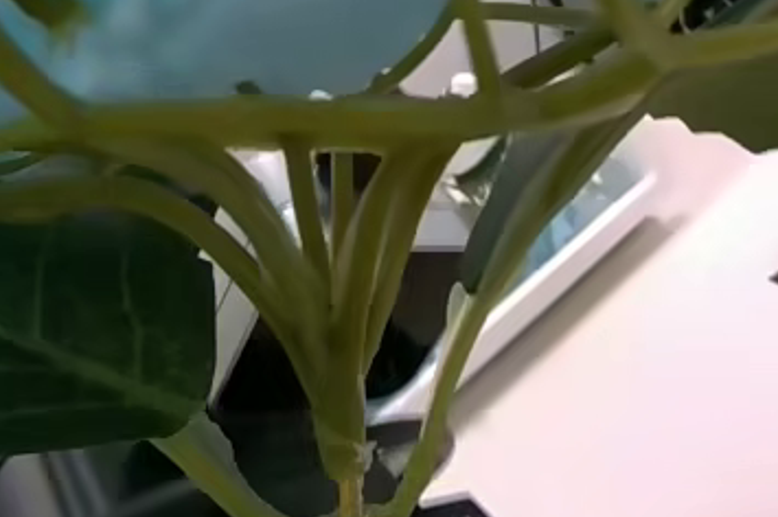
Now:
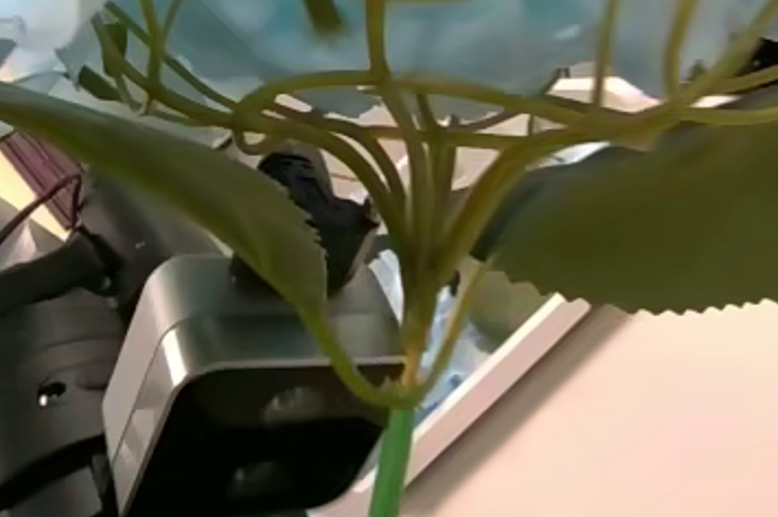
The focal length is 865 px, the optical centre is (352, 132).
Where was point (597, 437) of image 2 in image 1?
[568, 412]
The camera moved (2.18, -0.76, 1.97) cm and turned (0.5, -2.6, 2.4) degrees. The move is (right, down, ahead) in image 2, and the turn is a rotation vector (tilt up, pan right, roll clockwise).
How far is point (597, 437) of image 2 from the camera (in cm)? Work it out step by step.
Match in image 1: (568, 412)
Lens distortion: small
Corrected for the turn = (568, 412) rotated by (-0.5, 2.6, -2.4) degrees = (623, 414)
Parallax in x = 623 − 597 = 26 px
Pixels from centre = 623 − 352 = 271 px
Depth = (focal length × move right − pixels from centre × move ahead) ÷ parallax = (865 × 2.18 − 271 × 1.97) ÷ 26 = (1885.7 − 533.87) ÷ 26 = 1351.83 ÷ 26 = 52.0 cm
